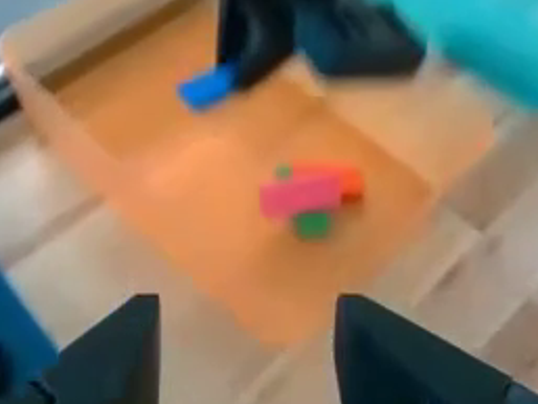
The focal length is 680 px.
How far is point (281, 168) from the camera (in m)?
0.450
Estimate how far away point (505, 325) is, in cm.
39.7
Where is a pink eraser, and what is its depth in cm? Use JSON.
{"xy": [306, 193], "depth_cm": 41.9}
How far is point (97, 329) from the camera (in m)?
0.090
